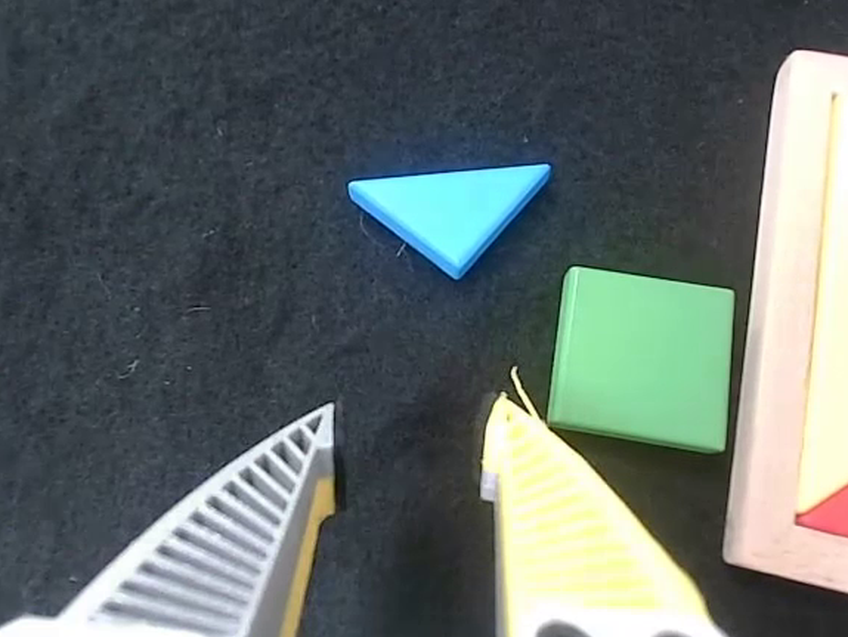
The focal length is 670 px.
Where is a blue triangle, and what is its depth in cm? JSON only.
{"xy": [454, 210], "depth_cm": 15.6}
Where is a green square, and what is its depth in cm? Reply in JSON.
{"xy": [644, 358], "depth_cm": 14.1}
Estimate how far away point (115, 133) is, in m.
0.177
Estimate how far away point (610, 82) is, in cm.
16.9
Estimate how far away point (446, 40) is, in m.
0.176
